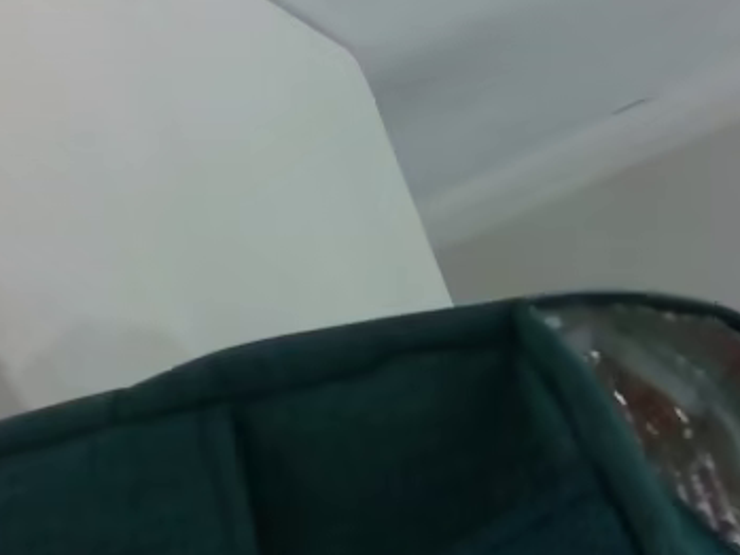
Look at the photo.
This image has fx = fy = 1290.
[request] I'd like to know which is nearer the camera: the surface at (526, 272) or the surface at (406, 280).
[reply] surface at (406, 280)
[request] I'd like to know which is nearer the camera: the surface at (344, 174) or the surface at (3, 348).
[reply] surface at (3, 348)
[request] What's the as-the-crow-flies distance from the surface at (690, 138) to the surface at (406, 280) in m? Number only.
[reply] 0.83
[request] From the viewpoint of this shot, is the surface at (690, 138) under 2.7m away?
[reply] yep
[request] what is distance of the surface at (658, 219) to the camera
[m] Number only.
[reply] 1.52
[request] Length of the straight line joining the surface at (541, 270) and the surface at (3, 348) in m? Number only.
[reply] 1.26
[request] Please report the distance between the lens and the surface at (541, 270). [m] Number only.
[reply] 1.56
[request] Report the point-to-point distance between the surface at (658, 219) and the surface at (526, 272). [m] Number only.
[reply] 0.17
